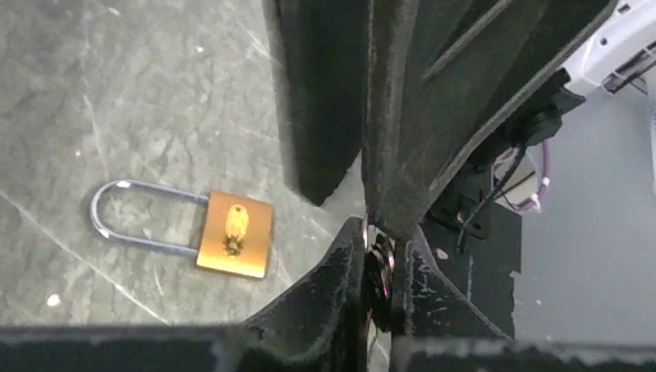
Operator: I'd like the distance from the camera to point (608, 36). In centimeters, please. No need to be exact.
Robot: 39 centimeters
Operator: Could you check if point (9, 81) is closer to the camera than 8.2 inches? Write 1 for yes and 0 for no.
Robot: 0
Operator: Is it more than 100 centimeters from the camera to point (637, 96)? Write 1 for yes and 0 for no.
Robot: 0
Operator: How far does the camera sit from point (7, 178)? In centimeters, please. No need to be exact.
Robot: 36 centimeters
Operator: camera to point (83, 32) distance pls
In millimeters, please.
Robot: 432 millimeters
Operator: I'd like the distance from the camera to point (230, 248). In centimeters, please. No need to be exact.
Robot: 39 centimeters
